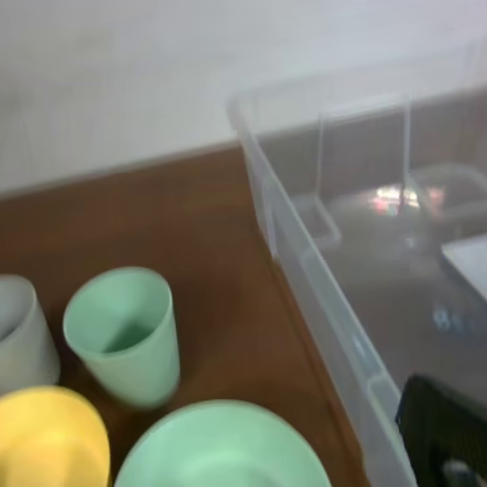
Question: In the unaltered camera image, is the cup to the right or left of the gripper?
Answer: left

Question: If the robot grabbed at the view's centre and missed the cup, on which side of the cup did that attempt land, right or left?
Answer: right

